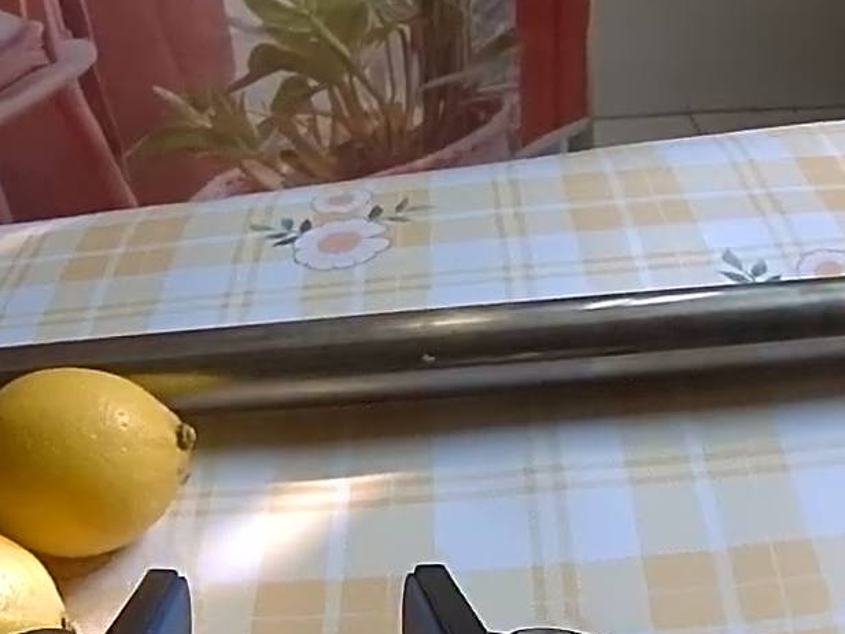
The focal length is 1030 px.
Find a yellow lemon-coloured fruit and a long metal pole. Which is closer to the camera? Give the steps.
Yellow lemon-coloured fruit: pixel (77, 459), depth ≈ 26.7 cm
Long metal pole: pixel (420, 353), depth ≈ 30.3 cm
Comparison: 26.7 < 30.3
Closer: yellow lemon-coloured fruit
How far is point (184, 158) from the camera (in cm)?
82.9
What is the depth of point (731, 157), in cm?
40.5
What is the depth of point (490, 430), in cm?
30.3
